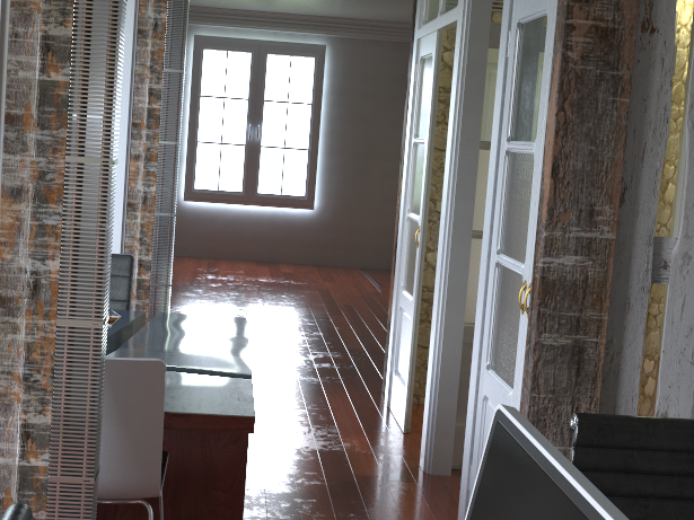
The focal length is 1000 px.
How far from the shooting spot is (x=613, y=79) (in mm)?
2421

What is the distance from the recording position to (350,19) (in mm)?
11806

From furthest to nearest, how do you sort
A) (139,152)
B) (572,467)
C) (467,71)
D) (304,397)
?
(304,397), (139,152), (467,71), (572,467)

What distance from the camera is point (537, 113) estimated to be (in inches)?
139

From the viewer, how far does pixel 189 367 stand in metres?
3.85

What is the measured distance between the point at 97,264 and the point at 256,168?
9.61 m

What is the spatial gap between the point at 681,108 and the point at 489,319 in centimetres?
287

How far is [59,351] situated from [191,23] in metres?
9.81

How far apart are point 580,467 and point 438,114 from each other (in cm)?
397

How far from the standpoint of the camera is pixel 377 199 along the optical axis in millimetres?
12284

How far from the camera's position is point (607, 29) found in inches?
94.6

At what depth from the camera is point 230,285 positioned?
10.1 m

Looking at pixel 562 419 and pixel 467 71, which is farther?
pixel 467 71

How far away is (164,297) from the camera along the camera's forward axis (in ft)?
18.2

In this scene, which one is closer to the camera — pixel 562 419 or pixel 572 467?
pixel 572 467

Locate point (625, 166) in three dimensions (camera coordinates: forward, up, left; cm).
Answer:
(249, 23, -68)

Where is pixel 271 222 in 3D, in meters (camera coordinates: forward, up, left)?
(12.18, 0.46, 0.93)

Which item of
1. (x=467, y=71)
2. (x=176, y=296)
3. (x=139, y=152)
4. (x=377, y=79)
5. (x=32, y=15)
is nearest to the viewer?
(x=32, y=15)

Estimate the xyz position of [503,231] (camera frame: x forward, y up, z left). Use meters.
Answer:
(3.86, 0.11, -0.60)

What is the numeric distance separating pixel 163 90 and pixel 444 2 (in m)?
1.58

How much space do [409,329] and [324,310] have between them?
3.58m

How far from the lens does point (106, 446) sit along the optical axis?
290 cm

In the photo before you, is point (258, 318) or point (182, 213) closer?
point (258, 318)
